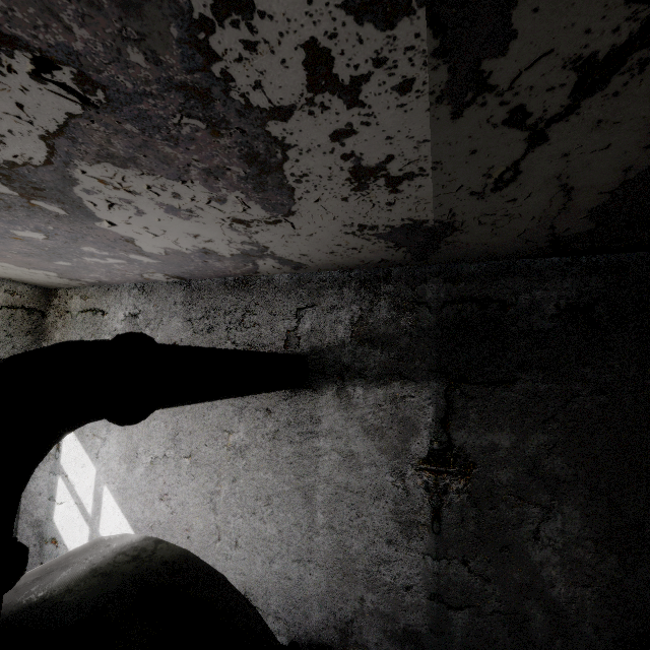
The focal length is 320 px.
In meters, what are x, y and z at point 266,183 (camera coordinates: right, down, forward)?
(-0.52, -1.26, 2.90)

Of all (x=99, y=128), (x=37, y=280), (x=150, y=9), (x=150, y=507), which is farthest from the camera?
(x=37, y=280)

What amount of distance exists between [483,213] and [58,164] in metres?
3.91

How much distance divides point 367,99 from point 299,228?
2002mm

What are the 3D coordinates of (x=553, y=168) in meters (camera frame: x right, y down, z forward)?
(1.78, -1.22, 2.53)

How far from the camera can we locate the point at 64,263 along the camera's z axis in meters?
5.75

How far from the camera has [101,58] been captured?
173 centimetres

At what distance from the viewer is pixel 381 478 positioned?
4941 mm

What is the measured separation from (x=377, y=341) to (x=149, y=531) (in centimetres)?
566

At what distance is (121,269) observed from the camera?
19.7 feet

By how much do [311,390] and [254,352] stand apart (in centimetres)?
164

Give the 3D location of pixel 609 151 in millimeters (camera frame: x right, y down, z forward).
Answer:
(2036, -1237, 2322)

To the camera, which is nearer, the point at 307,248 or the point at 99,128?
the point at 99,128

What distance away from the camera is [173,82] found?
73.6 inches

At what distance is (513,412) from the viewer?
4477 millimetres

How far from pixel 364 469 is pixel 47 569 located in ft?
12.3

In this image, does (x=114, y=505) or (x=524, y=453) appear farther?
(x=114, y=505)

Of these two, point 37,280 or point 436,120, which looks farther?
point 37,280

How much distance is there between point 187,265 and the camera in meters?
5.60

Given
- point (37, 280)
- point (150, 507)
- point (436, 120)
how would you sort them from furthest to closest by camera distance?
point (37, 280)
point (150, 507)
point (436, 120)

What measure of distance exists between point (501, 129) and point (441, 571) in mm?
5317

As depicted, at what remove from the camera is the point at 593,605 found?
396cm

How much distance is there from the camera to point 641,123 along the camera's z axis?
2.05 meters
